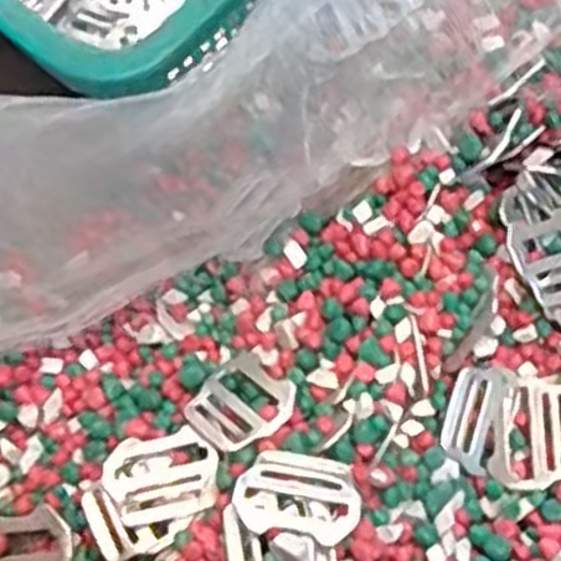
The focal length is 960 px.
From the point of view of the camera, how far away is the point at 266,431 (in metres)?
0.469

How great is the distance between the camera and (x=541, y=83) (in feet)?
1.694

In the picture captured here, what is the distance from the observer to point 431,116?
1.689ft

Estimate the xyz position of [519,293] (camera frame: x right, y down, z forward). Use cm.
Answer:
(12.6, 0.7, 50.0)

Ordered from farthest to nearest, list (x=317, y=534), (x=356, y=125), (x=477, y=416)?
(x=356, y=125), (x=477, y=416), (x=317, y=534)

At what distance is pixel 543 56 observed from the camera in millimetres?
501

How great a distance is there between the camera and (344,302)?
494 mm

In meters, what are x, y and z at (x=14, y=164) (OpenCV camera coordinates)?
(-0.121, -0.053, 0.458)

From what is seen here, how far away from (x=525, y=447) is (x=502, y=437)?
13 mm

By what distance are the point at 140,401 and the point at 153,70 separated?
17.1cm

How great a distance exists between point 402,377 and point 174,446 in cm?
12.1

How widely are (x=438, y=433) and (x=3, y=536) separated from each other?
8.94 inches

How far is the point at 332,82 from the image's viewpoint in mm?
554

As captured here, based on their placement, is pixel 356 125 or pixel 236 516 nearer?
pixel 236 516

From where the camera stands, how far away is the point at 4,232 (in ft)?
1.617

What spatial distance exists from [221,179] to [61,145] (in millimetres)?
126

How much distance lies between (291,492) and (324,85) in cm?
23.8

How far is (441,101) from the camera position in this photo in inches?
20.18

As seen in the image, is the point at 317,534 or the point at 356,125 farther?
the point at 356,125

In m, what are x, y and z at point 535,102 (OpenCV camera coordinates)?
(0.139, -0.096, 0.518)

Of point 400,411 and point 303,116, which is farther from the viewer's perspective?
point 303,116

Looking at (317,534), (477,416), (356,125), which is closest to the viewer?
(317,534)

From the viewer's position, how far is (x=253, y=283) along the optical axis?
0.526 meters
